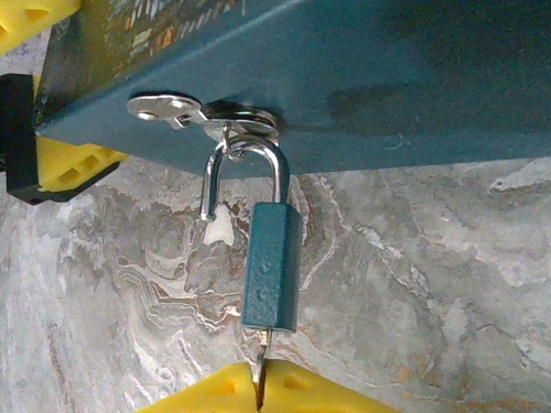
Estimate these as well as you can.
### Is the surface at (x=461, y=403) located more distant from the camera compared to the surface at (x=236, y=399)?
yes

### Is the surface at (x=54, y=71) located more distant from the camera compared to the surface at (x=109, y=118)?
yes

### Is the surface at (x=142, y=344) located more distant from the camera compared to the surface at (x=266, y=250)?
yes

